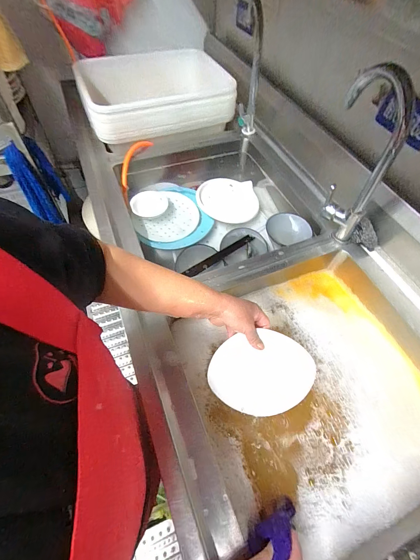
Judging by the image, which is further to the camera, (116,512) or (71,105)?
(71,105)

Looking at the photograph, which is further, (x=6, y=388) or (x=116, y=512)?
(x=116, y=512)

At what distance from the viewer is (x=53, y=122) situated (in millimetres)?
1266

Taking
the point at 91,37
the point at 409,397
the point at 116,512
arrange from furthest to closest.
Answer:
the point at 91,37, the point at 409,397, the point at 116,512

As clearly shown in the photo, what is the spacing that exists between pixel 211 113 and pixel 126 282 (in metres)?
0.837

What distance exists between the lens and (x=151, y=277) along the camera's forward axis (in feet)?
1.301

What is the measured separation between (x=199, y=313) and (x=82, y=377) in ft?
0.695

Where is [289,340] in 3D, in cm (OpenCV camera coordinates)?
(14.2, 10.7, 46.7)

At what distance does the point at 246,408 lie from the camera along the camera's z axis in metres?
0.524

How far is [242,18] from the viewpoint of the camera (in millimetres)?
972

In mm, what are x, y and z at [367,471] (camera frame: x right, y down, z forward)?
(300, 364, 498)

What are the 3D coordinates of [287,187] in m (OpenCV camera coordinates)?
(0.264, -0.314, 0.893)

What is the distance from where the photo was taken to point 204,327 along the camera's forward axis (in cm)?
63.3

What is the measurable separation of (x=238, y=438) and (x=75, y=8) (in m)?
1.495

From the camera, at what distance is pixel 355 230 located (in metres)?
0.677

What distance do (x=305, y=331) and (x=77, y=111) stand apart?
1.354 metres

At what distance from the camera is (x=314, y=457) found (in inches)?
20.38

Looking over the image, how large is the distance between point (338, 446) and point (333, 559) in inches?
6.53

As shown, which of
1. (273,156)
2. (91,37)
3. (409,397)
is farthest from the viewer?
(91,37)

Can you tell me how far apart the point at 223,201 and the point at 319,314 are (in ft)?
1.530

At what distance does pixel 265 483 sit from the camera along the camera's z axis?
48.9 cm

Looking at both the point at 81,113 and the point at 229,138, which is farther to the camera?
the point at 81,113

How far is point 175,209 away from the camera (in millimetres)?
837
